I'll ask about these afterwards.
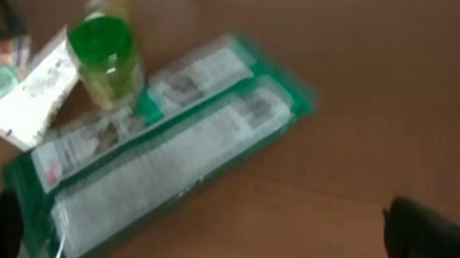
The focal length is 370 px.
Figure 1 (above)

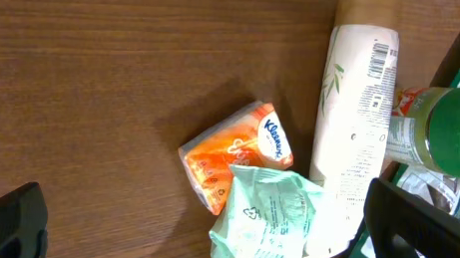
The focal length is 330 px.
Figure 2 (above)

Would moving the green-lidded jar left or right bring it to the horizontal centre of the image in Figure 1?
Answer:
Right
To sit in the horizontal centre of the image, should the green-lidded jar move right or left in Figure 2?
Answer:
Left
